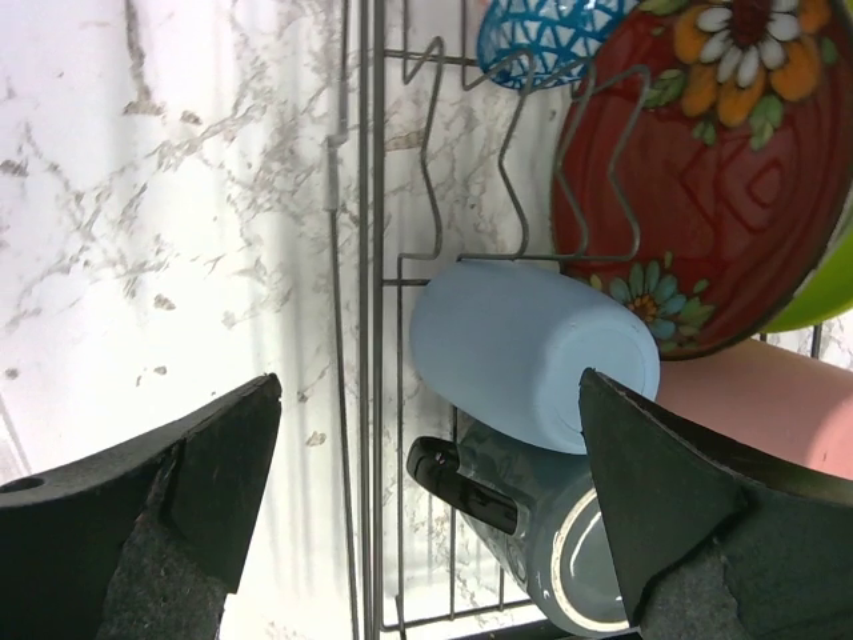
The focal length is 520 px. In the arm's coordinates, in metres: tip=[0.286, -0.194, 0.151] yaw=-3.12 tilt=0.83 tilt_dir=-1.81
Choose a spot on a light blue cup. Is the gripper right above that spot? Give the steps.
Light blue cup: at (504, 334)
Spot straight below the gripper: (362, 336)
Offset right in the picture ~ 0.037 m
Offset up in the picture ~ 0.010 m
Picture right, in the arm's axes = (cos(yaw), sin(yaw)) = (cos(-3.12), sin(-3.12)) = (-1.000, -0.022)
Picture up, in the arm's axes = (-sin(yaw), cos(yaw)) = (0.022, -1.000)
Move = offset right * picture right + offset up * picture up = 0.037 * (-1.000, -0.022) + 0.010 * (0.022, -1.000) = (-0.037, -0.011) m
Goal = tip + move = (0.286, -0.194) + (-0.037, -0.011) = (0.249, -0.205) m
Length of the move = sqrt((-0.037)**2 + (-0.011)**2) = 0.039 m
Lined up (within 0.02 m)? 0.039 >= 0.02, so no
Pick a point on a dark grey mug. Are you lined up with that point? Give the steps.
Dark grey mug: at (525, 496)
Spot straight below the gripper: (362, 336)
Offset right in the picture ~ 0.054 m
Offset up in the picture ~ -0.059 m
Picture right, in the arm's axes = (cos(yaw), sin(yaw)) = (cos(-3.12), sin(-3.12)) = (-1.000, -0.022)
Picture up, in the arm's axes = (-sin(yaw), cos(yaw)) = (0.022, -1.000)
Move = offset right * picture right + offset up * picture up = 0.054 * (-1.000, -0.022) + (-0.059) * (0.022, -1.000) = (-0.055, 0.058) m
Goal = tip + move = (0.286, -0.194) + (-0.055, 0.058) = (0.231, -0.136) m
Length of the move = sqrt((-0.055)**2 + 0.058**2) = 0.080 m
Lined up (within 0.02 m)? 0.080 >= 0.02, so no
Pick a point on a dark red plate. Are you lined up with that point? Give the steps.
Dark red plate: at (736, 160)
Spot straight below the gripper: (362, 336)
Offset right in the picture ~ 0.129 m
Offset up in the picture ~ 0.075 m
Picture right, in the arm's axes = (cos(yaw), sin(yaw)) = (cos(-3.12), sin(-3.12)) = (-1.000, -0.022)
Picture up, in the arm's axes = (-sin(yaw), cos(yaw)) = (0.022, -1.000)
Move = offset right * picture right + offset up * picture up = 0.129 * (-1.000, -0.022) + 0.075 * (0.022, -1.000) = (-0.127, -0.078) m
Goal = tip + move = (0.286, -0.194) + (-0.127, -0.078) = (0.159, -0.272) m
Length of the move = sqrt((-0.127)**2 + (-0.078)**2) = 0.149 m
Lined up (within 0.02 m)? 0.149 >= 0.02, so no
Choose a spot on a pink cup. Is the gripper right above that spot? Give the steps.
Pink cup: at (777, 400)
Spot straight below the gripper: (362, 336)
Offset right in the picture ~ 0.137 m
Offset up in the picture ~ -0.016 m
Picture right, in the arm's axes = (cos(yaw), sin(yaw)) = (cos(-3.12), sin(-3.12)) = (-1.000, -0.022)
Picture up, in the arm's axes = (-sin(yaw), cos(yaw)) = (0.022, -1.000)
Move = offset right * picture right + offset up * picture up = 0.137 * (-1.000, -0.022) + (-0.016) * (0.022, -1.000) = (-0.137, 0.013) m
Goal = tip + move = (0.286, -0.194) + (-0.137, 0.013) = (0.149, -0.181) m
Length of the move = sqrt((-0.137)**2 + 0.013**2) = 0.138 m
Lined up (within 0.02 m)? 0.138 >= 0.02, so no
